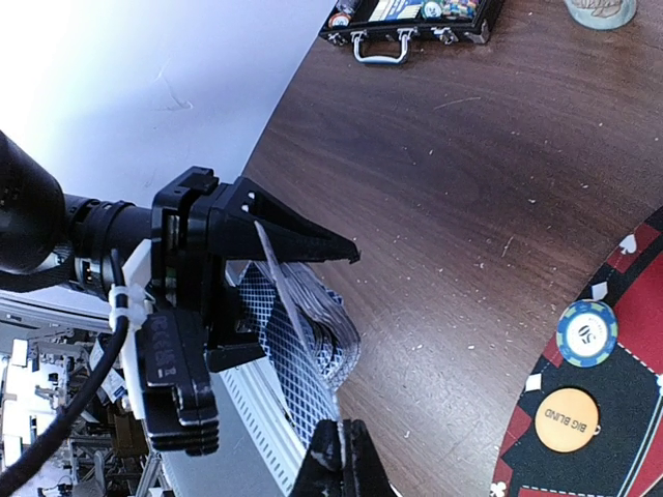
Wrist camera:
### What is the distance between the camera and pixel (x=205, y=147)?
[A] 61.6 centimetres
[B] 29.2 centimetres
A

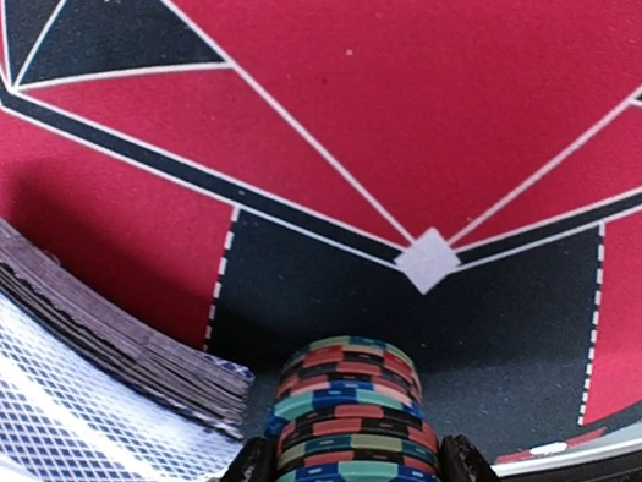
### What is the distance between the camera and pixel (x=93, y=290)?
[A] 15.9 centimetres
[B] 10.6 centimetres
B

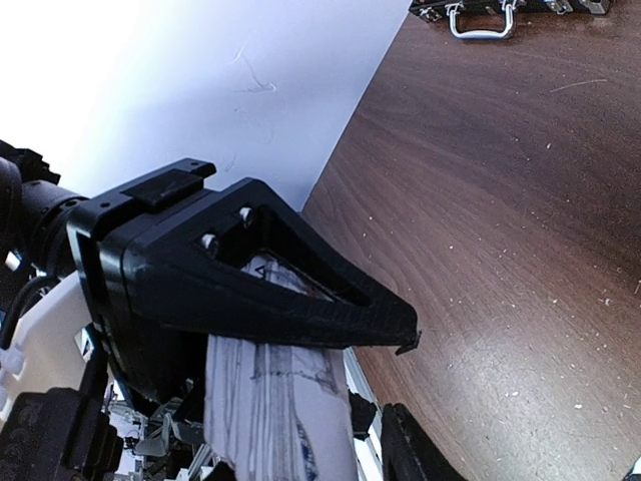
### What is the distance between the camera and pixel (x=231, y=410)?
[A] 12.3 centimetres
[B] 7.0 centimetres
B

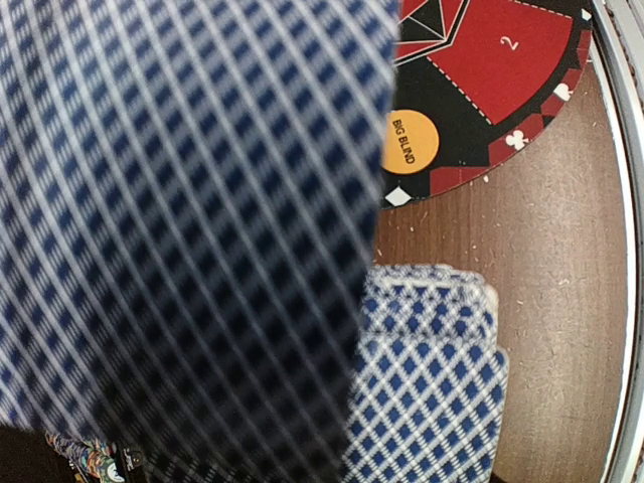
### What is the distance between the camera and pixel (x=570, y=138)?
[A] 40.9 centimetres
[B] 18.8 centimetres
B

